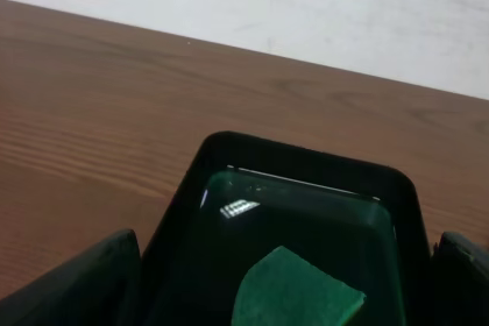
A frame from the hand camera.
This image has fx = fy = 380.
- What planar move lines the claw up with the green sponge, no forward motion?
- Right 0.005 m, down 0.133 m
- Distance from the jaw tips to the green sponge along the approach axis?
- 0.094 m
